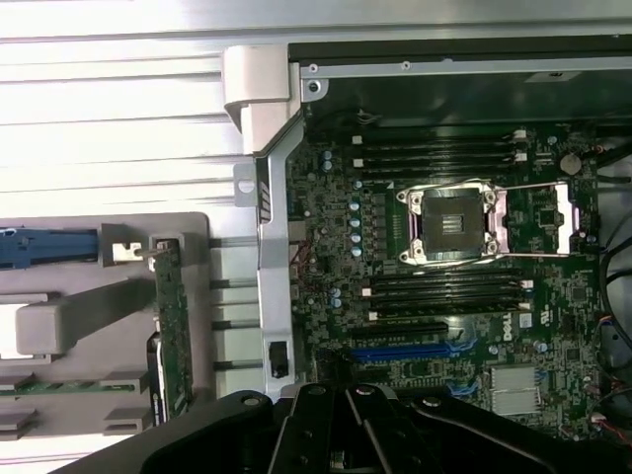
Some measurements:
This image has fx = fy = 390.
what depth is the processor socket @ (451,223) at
359 mm.
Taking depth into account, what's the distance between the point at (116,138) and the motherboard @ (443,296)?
344 mm.
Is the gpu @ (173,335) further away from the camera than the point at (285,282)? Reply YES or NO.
YES.
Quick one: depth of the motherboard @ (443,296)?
360 mm.
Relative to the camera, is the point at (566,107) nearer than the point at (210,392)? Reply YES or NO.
YES.
